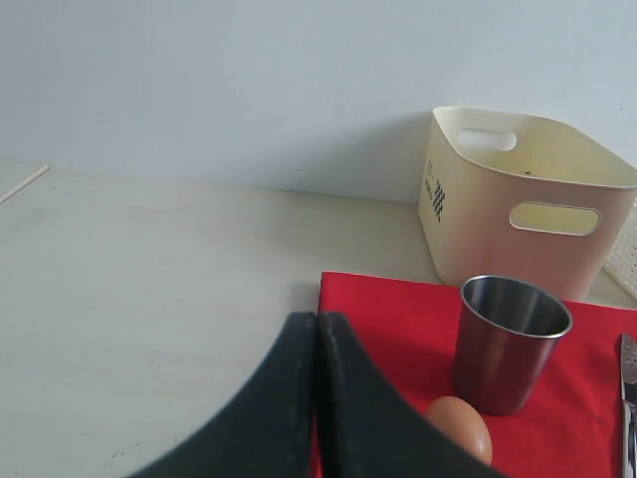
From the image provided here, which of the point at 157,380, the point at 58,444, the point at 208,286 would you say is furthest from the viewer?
the point at 208,286

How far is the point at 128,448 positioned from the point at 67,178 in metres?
0.46

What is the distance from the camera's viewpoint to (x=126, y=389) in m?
0.36

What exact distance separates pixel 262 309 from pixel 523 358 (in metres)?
0.23

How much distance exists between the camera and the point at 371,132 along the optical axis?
66.1 cm

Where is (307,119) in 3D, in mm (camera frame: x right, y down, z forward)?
(-13, -131, 657)

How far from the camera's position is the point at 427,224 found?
0.60 m

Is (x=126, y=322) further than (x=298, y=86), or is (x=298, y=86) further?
(x=298, y=86)

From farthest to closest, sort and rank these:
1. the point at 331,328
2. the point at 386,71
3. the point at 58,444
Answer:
the point at 386,71 → the point at 58,444 → the point at 331,328

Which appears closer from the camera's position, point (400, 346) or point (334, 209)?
point (400, 346)

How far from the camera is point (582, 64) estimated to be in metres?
0.62

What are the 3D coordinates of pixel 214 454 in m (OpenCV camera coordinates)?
(-0.013, 0.030, 0.061)

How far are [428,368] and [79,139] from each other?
0.56 metres

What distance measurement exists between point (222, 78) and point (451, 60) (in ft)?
0.96

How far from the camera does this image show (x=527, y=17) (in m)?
0.59

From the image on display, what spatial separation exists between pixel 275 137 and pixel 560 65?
37.5cm

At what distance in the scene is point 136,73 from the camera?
640mm

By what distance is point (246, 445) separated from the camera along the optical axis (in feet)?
0.21

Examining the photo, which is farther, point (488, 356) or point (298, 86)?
point (298, 86)

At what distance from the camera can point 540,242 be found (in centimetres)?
46.4

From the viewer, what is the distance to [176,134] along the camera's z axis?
2.212 feet

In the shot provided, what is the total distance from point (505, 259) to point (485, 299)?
0.343 ft

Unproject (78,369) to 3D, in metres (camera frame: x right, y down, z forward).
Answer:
(-0.181, 0.116, 0.375)
